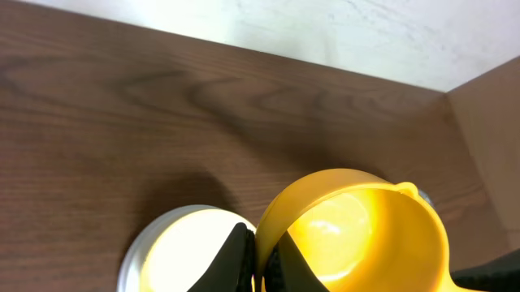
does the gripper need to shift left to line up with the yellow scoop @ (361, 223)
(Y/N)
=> N
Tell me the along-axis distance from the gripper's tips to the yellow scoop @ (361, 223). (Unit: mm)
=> Close to 24mm.
